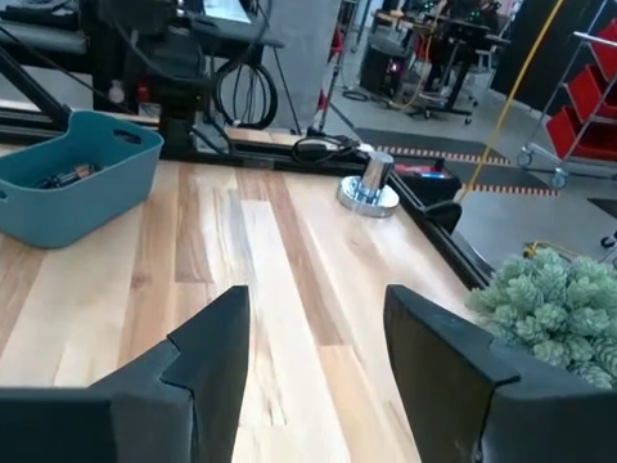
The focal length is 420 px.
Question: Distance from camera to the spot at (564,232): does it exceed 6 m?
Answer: Nope

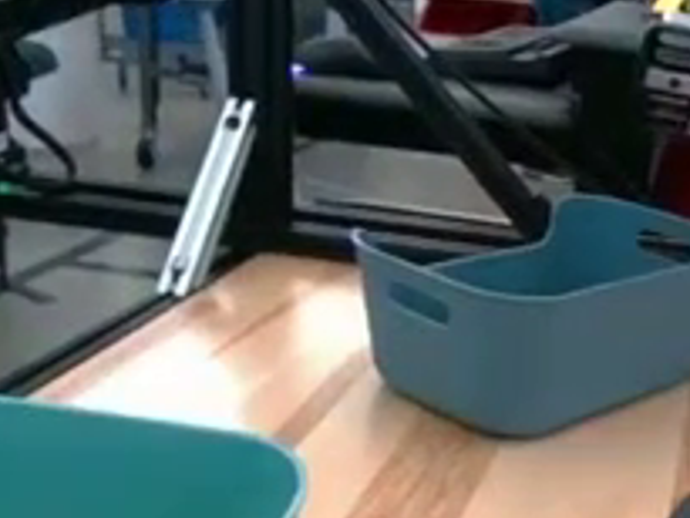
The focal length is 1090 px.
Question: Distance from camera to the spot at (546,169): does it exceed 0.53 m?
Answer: Yep

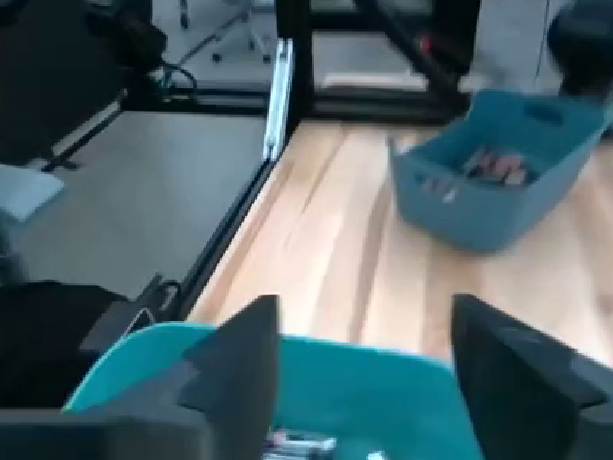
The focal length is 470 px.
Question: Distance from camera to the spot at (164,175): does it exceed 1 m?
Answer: Yep

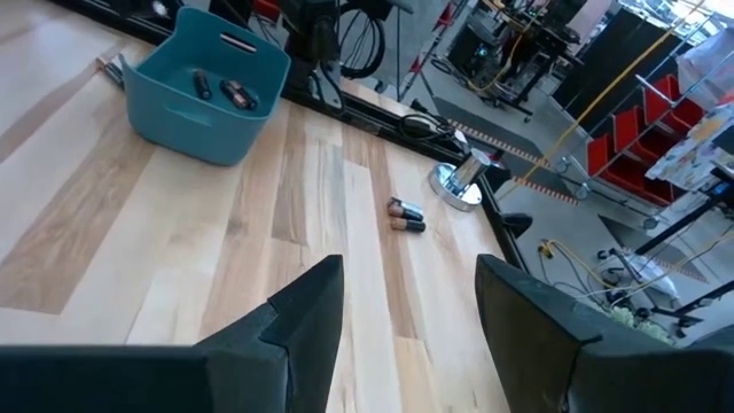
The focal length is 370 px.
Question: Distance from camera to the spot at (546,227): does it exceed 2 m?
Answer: Yep

